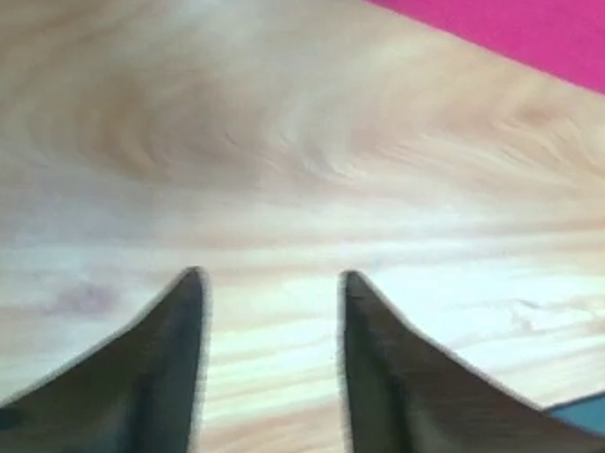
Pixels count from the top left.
### From the viewpoint of this shot, is the spot at pixel (2, 85) under 7.9 in away?
yes

### What's the depth to the spot at pixel (533, 44)?
6.7 in

### Need depth of the spot at pixel (305, 223) from the camera.
7.1 in

